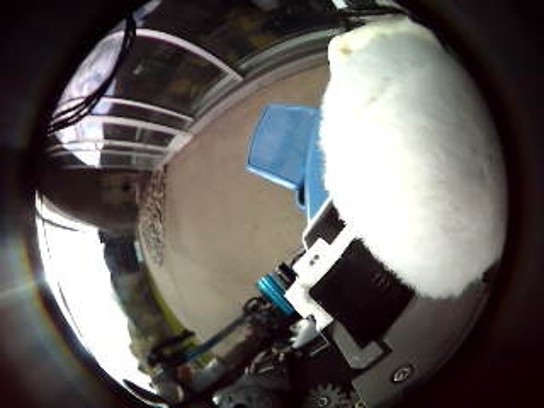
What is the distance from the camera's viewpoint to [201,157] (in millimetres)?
1965

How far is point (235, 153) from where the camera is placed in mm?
1521

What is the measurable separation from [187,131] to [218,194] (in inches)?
55.61

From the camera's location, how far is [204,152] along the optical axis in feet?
6.25

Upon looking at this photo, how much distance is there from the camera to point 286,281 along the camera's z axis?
1.342 feet

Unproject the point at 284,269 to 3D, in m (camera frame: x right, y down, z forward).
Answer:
(0.048, 0.250, 0.436)

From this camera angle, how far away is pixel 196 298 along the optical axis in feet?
8.49

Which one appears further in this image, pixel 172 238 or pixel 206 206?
pixel 172 238

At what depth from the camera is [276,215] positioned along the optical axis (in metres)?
1.26

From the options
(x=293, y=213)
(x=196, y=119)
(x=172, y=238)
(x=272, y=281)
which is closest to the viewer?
(x=272, y=281)

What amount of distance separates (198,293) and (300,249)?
304.5 centimetres

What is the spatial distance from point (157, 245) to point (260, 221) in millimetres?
5002

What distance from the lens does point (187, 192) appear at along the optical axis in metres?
2.27

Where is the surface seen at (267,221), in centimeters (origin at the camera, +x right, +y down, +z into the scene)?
(-3.8, 21.5, 131.5)

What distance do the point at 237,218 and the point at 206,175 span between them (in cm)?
91.1

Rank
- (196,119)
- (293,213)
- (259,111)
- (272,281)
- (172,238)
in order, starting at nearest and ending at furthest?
(272,281), (293,213), (259,111), (196,119), (172,238)

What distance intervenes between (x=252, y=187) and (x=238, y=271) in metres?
1.14

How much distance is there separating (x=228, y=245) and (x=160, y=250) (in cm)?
435.1

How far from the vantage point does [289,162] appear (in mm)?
679

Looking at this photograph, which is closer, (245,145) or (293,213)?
(293,213)

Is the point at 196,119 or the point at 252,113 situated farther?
the point at 196,119

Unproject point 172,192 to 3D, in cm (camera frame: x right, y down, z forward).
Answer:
(-252.9, -20.4, 280.4)

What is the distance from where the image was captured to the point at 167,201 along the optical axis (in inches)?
122.41
